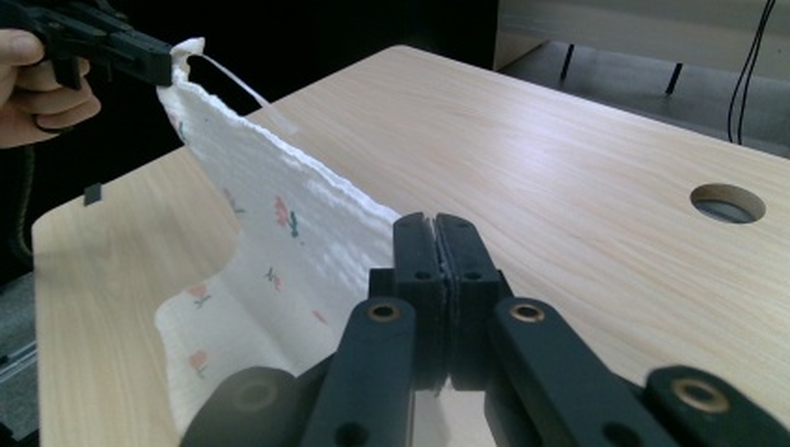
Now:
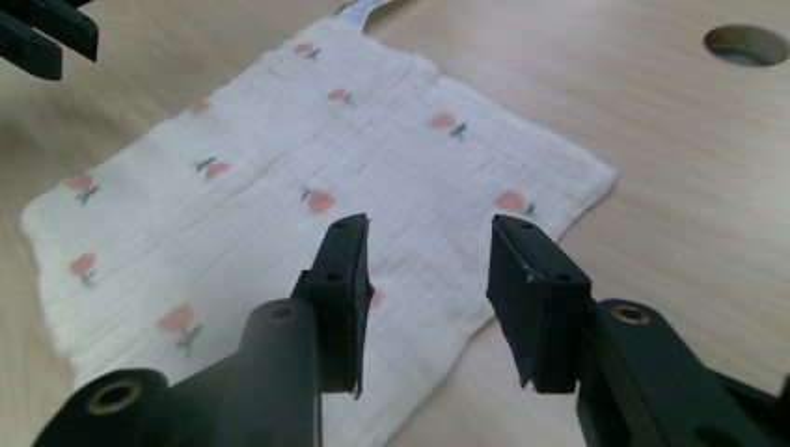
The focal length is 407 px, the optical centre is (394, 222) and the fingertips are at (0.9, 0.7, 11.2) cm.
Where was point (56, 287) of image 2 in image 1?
[179, 376]
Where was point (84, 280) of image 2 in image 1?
[198, 372]
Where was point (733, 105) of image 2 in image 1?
[713, 256]
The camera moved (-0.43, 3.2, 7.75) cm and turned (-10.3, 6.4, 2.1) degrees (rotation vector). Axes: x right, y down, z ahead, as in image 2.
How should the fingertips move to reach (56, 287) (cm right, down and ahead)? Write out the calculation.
Match in image 1: (179, 376)
Lens distortion: small
With the camera's turn undone = (179, 376) rotated by (10.3, -6.4, -2.1) degrees = (135, 313)
Parallax in x = 135 − 56 = 79 px
Pixels from centre = 135 − 394 = -259 px
Depth = (focal length × move right − pixels from centre × move ahead) / parallax = (407 × (-0.43) − (-259) × 7.75) / 79 = (-175.01 − (-2007.25)) / 79 = 1832.24 / 79 = 23.2 cm
Right of the camera ≈ -19.5 cm
Down from the camera ≈ 3.8 cm
Offset = (right, down, depth) − fingertips = (-19.5, 3.8, 23.2) − (0.9, 0.7, 11.2) = (-20.4, 3.1, 12.0) cm
Would the fingertips close on that exact spot? no
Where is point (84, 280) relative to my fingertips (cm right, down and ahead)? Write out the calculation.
Match in image 1: (198, 372)
Lens distortion: small
With the camera's turn undone = (198, 372) rotated by (10.3, -6.4, -2.1) degrees = (155, 307)
Parallax in x = 155 − 84 = 71 px
Pixels from centre = 155 − 394 = -239 px
Depth = (focal length × move right − pixels from centre × move ahead) / parallax = (407 × (-0.43) − (-239) × 7.75) / 71 = (-175.01 − (-1852.25)) / 71 = 1677.24 / 71 = 23.6 cm
Right of the camera ≈ -18.2 cm
Down from the camera ≈ 3.4 cm
Offset = (right, down, depth) − fingertips = (-18.2, 3.4, 23.6) − (0.9, 0.7, 11.2) = (-19.1, 2.7, 12.4) cm
Would the fingertips close on that exact spot? no
